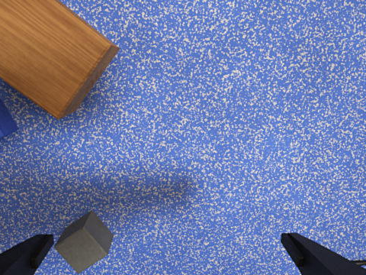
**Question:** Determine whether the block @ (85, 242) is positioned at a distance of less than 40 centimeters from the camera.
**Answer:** Yes.

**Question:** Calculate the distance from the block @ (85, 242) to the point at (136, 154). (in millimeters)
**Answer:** 62

